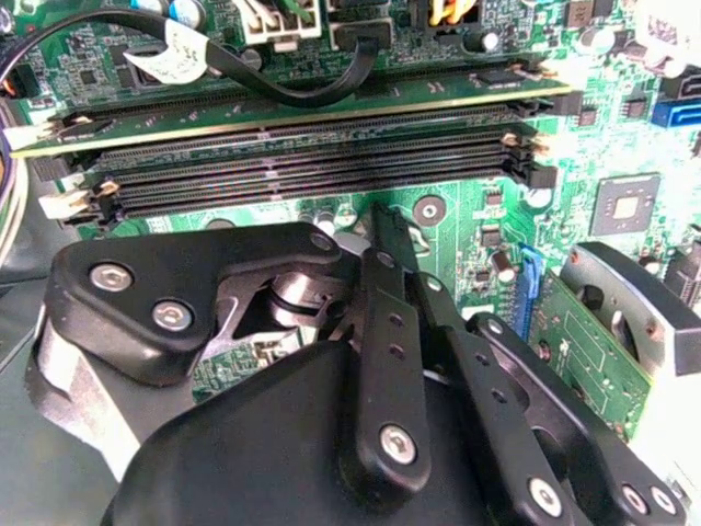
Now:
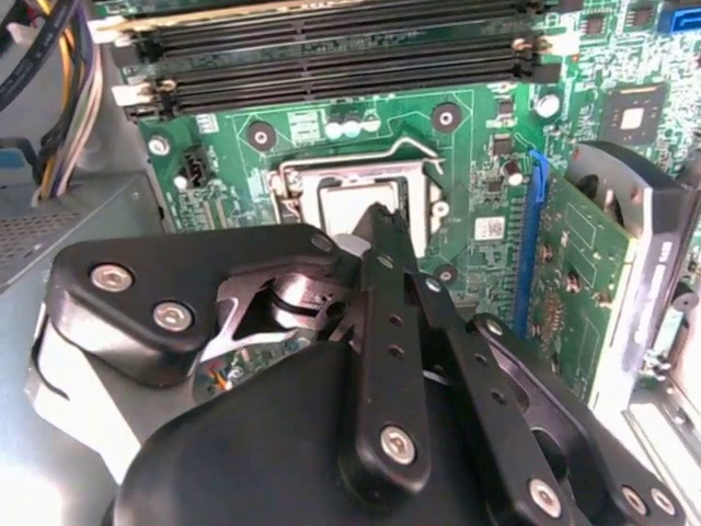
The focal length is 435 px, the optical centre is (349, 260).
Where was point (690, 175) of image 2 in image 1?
[688, 264]
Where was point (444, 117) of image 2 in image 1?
[427, 210]
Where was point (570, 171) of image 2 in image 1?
[566, 273]
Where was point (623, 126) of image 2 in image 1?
[617, 215]
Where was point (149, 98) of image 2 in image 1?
[85, 206]
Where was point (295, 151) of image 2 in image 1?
hidden
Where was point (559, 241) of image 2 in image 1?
[557, 346]
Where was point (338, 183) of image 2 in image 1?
hidden
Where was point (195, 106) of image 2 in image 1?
[143, 209]
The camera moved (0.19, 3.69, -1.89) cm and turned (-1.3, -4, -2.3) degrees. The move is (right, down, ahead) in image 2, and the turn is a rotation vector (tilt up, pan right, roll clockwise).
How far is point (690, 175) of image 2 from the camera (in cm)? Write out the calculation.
Match in image 1: (688, 264)
Lens distortion: small
Without the rotation = (688, 264) rotated by (1.3, 4, 2.3) degrees = (739, 269)
Parallax in y = 269 - 175 = 94 px
Pixels from centre = 269 - 260 = 9 px
Depth = (focal length × move down - pixels from centre × move ahead) / parallax = (435 × 3.69 - 9 × (-1.89)) / 94 = (1605.15 - (-17.01)) / 94 = 1622.16 / 94 = 17.3 cm
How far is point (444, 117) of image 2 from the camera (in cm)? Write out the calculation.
Match in image 1: (427, 210)
Lens distortion: small
Without the rotation = (427, 210) rotated by (1.3, 4, 2.3) degrees = (461, 203)
Parallax in y = 203 - 117 = 86 px
Pixels from centre = 203 - 260 = -57 px
Depth = (focal length × move down - pixels from centre × move ahead) / parallax = (435 × 3.69 - (-57) × (-1.89)) / 86 = (1605.15 - 107.73) / 86 = 1497.42 / 86 = 17.4 cm
